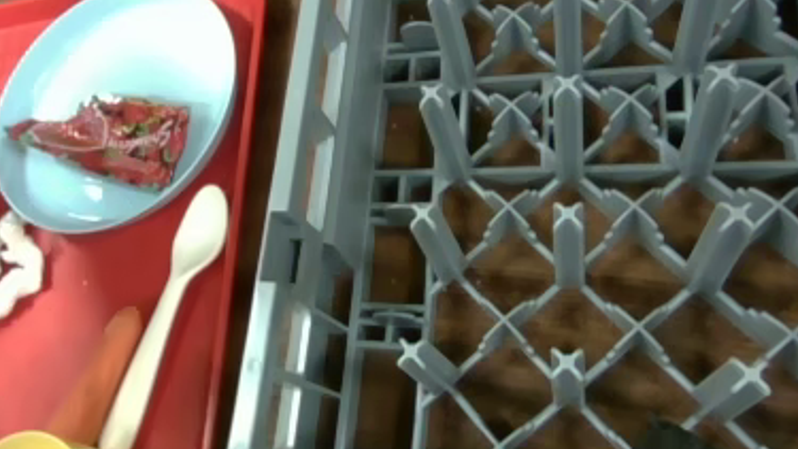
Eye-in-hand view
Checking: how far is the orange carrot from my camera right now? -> About 365 mm from the camera.
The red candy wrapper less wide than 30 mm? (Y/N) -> N
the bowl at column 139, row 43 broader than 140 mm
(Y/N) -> Y
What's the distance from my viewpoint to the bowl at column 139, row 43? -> Its depth is about 472 mm.
